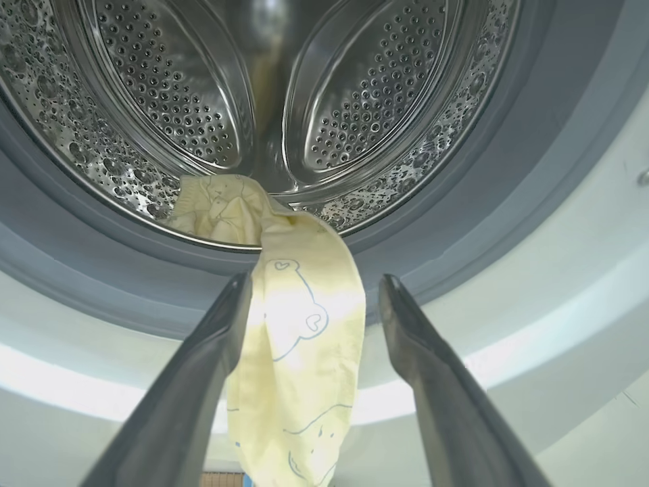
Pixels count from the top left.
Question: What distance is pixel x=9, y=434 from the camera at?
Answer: 9.0 inches

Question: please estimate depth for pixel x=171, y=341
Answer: 8.3 inches

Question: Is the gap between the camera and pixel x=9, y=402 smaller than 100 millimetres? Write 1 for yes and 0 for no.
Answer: 0

